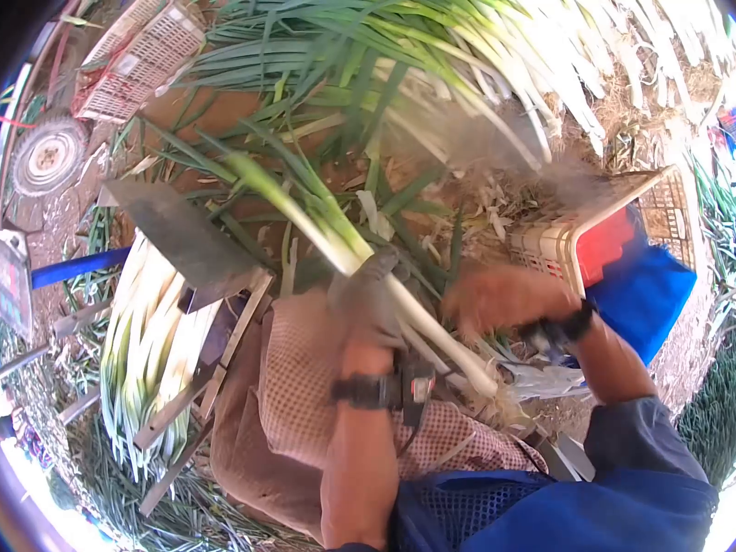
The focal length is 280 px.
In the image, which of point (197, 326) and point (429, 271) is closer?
point (197, 326)

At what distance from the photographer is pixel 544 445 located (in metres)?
0.45

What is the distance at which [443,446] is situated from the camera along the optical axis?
30.4 cm

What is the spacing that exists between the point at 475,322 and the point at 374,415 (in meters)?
0.14

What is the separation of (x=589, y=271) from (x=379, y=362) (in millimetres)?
559

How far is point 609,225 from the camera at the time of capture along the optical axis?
528mm

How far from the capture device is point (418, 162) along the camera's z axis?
68.7 centimetres

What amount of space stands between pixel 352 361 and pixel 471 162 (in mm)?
505

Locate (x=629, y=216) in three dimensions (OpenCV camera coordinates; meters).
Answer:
(0.721, -0.173, 0.514)

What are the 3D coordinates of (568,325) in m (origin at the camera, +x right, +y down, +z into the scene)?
(0.228, 0.057, 0.260)

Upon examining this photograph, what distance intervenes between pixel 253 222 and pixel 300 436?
58.2 centimetres

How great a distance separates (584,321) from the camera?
0.809 ft

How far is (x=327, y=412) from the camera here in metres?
0.27

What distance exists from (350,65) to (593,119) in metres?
0.52

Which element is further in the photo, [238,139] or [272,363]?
[238,139]

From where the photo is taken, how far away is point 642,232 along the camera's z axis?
495 mm

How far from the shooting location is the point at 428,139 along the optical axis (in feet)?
1.89

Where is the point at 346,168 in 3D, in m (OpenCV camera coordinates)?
(-0.054, -0.262, 0.652)

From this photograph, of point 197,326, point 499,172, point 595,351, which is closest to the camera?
point 595,351

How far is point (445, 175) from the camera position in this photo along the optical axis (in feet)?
2.11

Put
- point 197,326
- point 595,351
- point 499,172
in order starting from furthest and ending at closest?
1. point 499,172
2. point 197,326
3. point 595,351

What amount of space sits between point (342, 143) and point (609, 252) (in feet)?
2.35
